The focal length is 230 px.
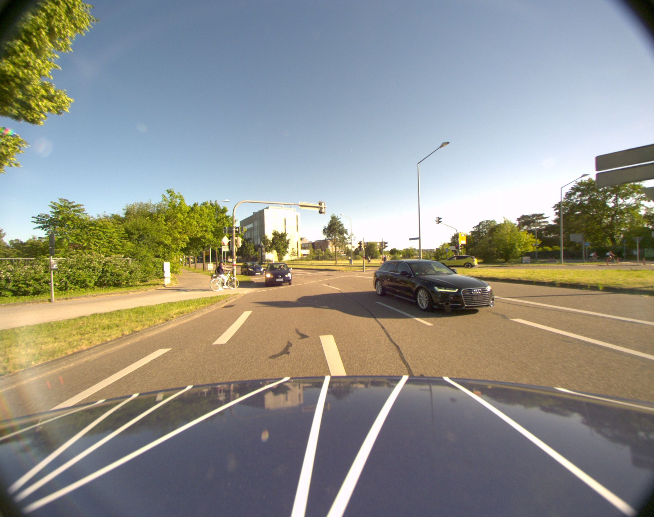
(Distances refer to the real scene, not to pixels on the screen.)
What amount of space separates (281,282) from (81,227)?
14.2m

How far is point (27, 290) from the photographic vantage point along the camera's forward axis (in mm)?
11117

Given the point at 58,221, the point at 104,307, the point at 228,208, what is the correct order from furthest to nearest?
the point at 228,208 > the point at 58,221 > the point at 104,307

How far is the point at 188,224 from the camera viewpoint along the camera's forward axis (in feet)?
71.4

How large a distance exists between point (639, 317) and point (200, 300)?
45.0ft

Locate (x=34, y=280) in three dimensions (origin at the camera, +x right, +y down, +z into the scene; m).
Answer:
(-14.53, 0.98, 11.36)

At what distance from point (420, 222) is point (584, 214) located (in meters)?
64.5

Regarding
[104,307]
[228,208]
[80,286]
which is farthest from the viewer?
[228,208]

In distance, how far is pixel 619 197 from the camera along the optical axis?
5685cm

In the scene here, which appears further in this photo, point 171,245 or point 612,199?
point 612,199

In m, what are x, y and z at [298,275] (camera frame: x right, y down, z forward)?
(-2.89, 1.43, 22.56)

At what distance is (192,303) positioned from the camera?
944 centimetres

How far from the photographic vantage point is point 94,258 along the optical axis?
1407 cm

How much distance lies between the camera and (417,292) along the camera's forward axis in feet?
22.6

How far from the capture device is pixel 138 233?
1789 cm

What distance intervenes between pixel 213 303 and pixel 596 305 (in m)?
12.5

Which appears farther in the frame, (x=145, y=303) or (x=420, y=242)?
(x=420, y=242)

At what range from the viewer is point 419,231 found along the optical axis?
20.1m

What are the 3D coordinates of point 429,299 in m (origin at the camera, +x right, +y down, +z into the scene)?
(2.96, 1.11, 6.71)

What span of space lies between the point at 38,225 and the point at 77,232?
2546mm

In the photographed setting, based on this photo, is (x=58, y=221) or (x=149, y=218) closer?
(x=58, y=221)

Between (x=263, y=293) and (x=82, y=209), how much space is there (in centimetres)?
1365

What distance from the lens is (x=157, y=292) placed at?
12.6 metres
